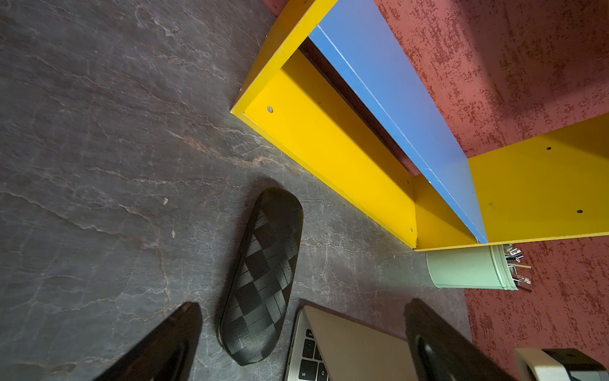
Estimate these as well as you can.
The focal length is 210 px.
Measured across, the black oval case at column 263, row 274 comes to 0.058 meters.
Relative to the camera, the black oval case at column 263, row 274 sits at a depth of 0.202 meters.
